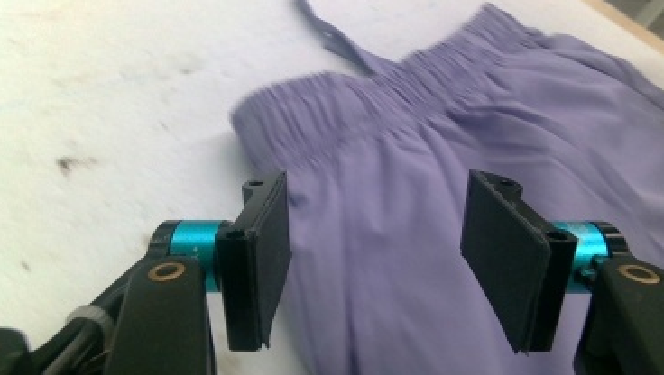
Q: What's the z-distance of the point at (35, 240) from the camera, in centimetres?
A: about 13.6 cm
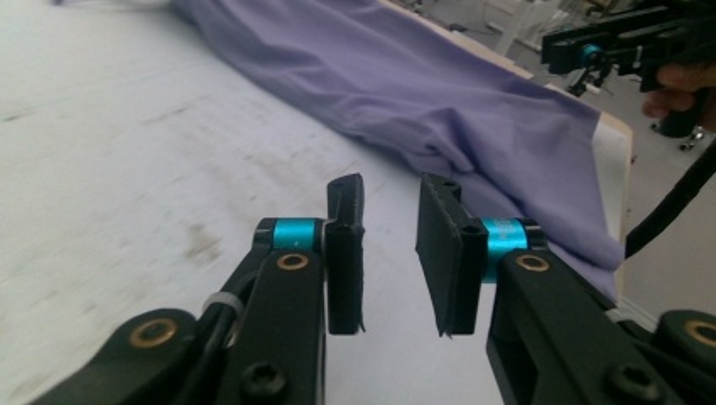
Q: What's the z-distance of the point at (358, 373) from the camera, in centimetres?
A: about 13.8 cm
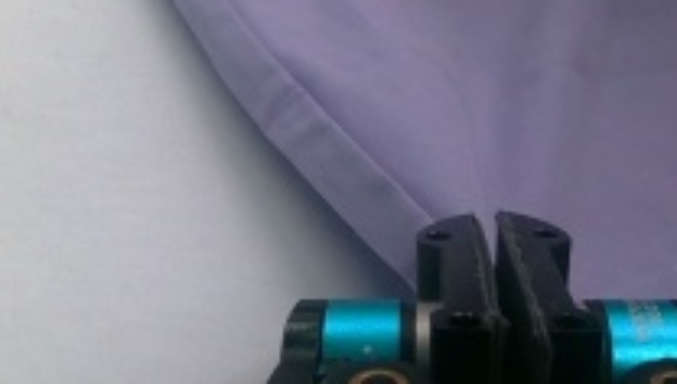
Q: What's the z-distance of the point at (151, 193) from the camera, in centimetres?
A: about 15.3 cm
